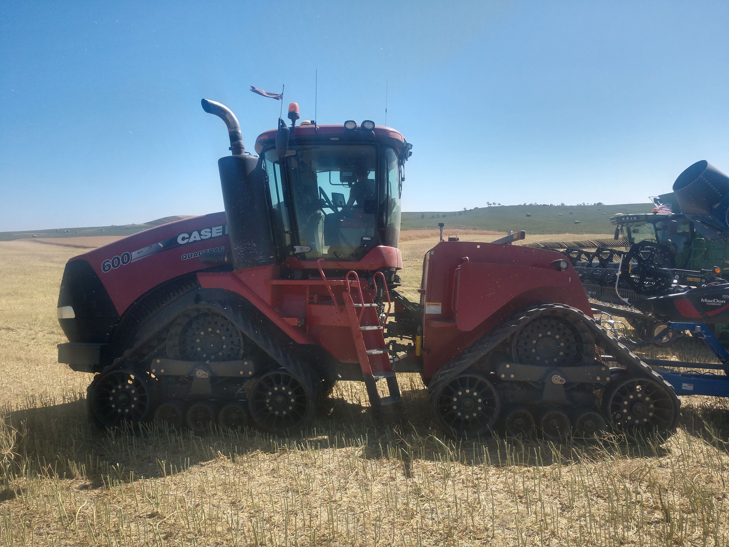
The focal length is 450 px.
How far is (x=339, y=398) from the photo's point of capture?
5.58m

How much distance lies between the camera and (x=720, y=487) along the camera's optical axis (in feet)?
10.8

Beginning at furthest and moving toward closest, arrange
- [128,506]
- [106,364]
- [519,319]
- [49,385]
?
[49,385] > [106,364] > [519,319] > [128,506]

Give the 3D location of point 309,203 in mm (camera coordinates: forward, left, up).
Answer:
(4672, 565, 722)

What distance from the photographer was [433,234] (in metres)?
49.6

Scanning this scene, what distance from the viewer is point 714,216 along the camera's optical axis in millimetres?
6348

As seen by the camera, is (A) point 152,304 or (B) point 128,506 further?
(A) point 152,304

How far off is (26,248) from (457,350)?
4913cm

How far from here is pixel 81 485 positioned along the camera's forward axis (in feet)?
11.9

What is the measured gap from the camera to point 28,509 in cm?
330

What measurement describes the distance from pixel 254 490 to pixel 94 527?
105 centimetres

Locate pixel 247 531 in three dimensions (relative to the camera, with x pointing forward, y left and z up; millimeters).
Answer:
(2932, 756, -1662)

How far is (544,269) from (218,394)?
134 inches

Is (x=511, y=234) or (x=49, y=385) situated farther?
(x=49, y=385)

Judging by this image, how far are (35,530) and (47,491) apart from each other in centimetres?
46

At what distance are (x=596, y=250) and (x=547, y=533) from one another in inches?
494

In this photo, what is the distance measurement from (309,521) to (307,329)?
6.50ft

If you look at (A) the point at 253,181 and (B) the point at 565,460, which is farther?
(A) the point at 253,181

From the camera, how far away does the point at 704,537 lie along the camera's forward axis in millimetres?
2607

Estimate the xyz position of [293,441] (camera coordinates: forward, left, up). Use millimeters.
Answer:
(4199, 658, -1552)

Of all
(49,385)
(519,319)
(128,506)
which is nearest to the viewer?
(128,506)

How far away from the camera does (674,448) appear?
400 centimetres

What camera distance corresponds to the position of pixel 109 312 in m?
4.98
